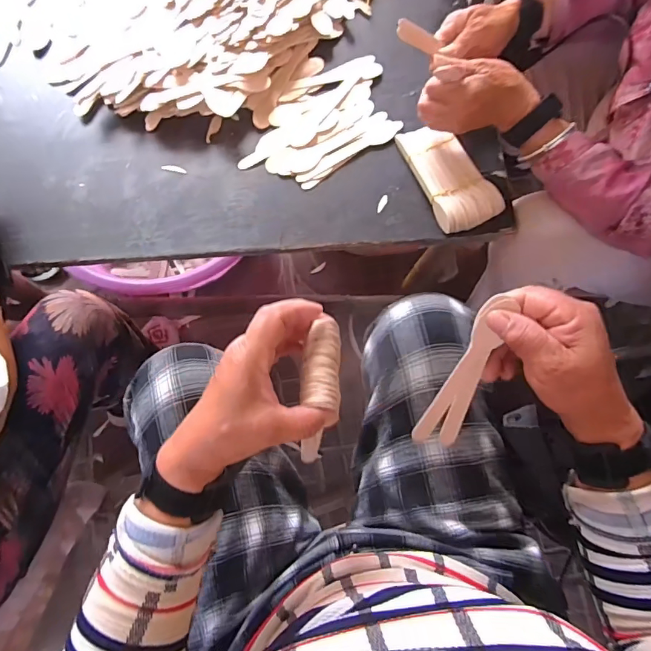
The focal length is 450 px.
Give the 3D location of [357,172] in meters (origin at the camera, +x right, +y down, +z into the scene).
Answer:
(0.041, -0.203, 0.608)

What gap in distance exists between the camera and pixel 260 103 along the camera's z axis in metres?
0.62

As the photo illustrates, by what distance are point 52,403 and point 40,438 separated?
0.04m

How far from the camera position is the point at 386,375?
19.52 inches

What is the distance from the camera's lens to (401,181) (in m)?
0.60

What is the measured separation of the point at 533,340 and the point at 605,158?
0.34 metres

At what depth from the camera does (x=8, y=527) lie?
459mm

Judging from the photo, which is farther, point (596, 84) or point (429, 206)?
point (596, 84)

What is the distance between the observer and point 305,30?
2.097 feet

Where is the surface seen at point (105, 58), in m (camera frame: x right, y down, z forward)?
(-0.313, -0.377, 0.630)

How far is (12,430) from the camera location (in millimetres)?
462

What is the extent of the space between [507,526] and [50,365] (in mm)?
534

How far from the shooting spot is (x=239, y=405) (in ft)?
0.96

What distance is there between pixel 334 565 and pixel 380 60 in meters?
0.66

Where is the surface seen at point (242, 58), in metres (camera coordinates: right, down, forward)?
(-0.113, -0.354, 0.605)

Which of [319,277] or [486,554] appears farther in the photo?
[319,277]

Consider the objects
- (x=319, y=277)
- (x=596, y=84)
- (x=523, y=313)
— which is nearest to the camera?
(x=523, y=313)

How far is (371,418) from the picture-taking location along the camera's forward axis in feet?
1.70

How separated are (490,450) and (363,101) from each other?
48.7 centimetres

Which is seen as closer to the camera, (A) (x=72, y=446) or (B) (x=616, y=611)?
(B) (x=616, y=611)

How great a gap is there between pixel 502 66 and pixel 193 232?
1.348 feet

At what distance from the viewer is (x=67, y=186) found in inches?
23.11

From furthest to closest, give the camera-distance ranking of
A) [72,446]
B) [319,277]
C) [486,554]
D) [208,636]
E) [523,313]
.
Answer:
[319,277]
[72,446]
[486,554]
[208,636]
[523,313]
